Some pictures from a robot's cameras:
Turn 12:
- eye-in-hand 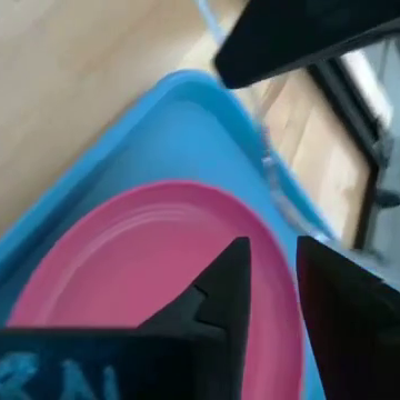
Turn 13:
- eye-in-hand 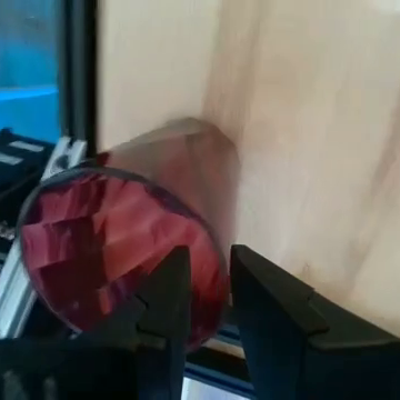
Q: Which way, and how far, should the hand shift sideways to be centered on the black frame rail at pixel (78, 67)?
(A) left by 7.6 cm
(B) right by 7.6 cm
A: A
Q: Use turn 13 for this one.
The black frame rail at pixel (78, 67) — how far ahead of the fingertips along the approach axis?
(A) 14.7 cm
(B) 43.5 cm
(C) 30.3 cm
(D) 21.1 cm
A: A
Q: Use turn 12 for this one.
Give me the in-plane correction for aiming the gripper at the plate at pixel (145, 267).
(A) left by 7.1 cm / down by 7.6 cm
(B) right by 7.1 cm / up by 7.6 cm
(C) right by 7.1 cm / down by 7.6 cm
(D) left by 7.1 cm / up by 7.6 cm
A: A
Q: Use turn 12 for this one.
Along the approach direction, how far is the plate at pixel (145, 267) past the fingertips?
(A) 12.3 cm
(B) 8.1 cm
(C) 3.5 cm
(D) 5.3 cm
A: A
